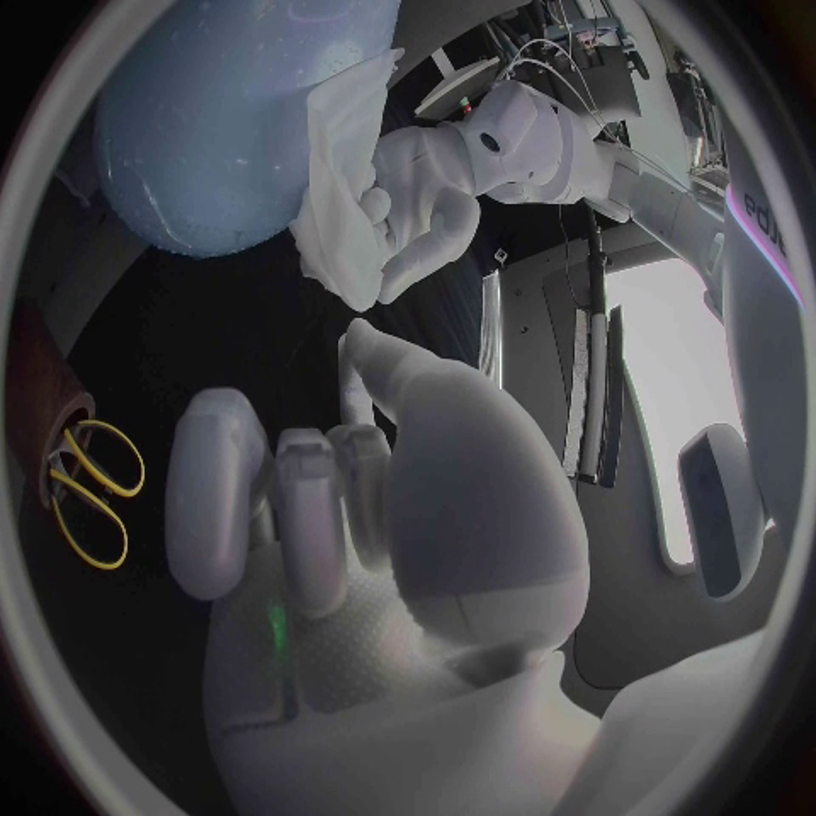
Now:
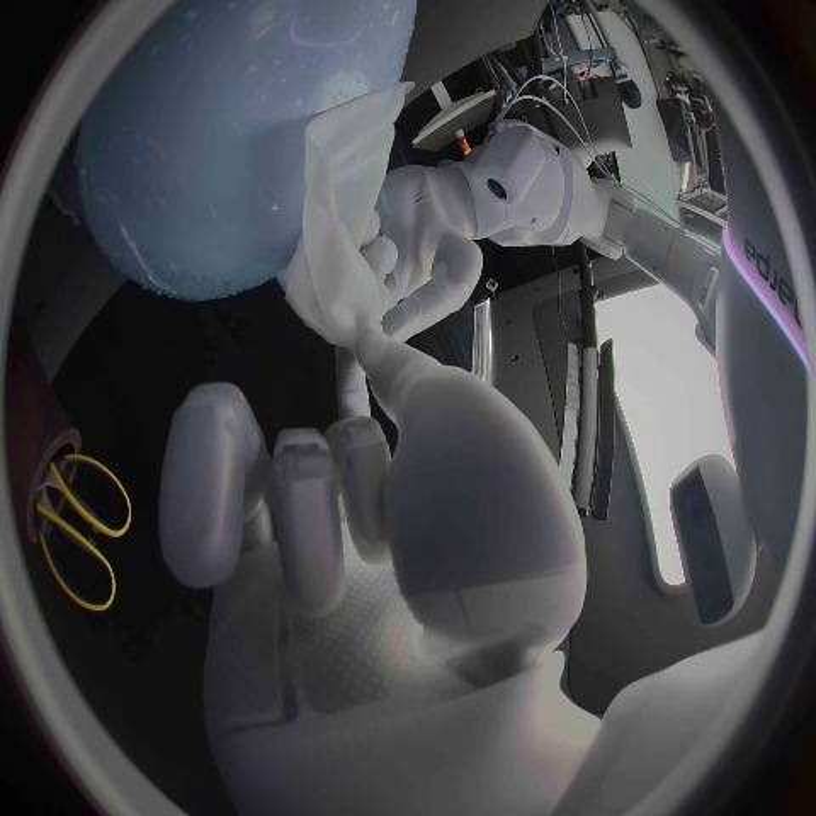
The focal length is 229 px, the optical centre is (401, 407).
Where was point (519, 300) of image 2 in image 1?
[528, 271]
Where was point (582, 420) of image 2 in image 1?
[590, 385]
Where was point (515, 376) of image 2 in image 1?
[524, 344]
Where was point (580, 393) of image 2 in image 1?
[589, 359]
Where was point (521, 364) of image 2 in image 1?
[530, 335]
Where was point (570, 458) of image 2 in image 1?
[578, 420]
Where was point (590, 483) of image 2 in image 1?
[598, 450]
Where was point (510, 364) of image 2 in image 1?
[520, 335]
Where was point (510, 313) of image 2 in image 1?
[520, 285]
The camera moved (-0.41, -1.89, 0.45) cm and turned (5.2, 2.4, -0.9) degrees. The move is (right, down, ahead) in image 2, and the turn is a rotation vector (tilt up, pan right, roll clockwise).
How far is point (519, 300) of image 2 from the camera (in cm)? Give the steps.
Match in image 1: (528, 271)
Lens distortion: too large to triangulate
Depth by eye: about 239.2 cm
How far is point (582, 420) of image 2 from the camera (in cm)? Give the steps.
Match in image 1: (590, 385)
Lens distortion: too large to triangulate
Depth by eye: about 46.6 cm
